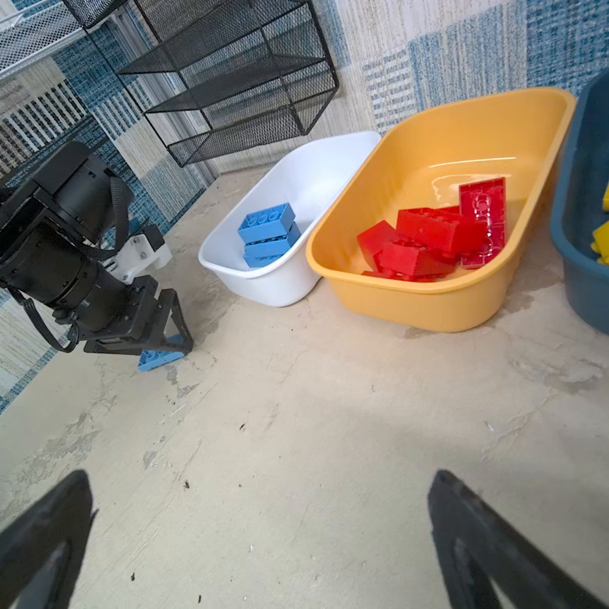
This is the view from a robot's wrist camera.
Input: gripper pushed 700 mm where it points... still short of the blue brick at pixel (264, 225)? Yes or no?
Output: No.
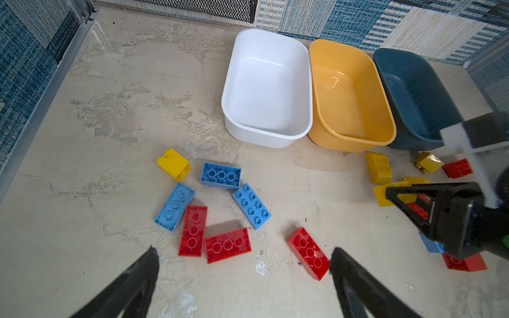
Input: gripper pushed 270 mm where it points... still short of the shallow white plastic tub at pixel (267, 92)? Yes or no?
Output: Yes.
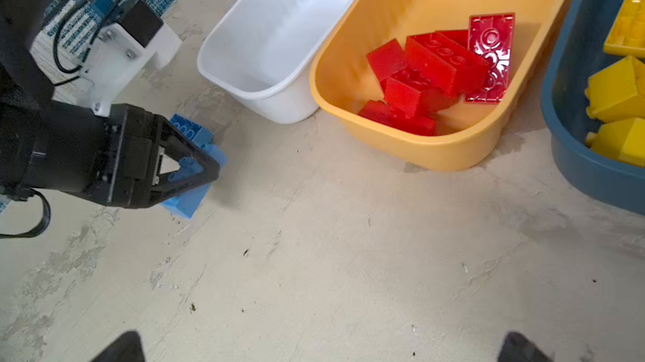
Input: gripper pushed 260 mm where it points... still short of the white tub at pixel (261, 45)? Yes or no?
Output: Yes.
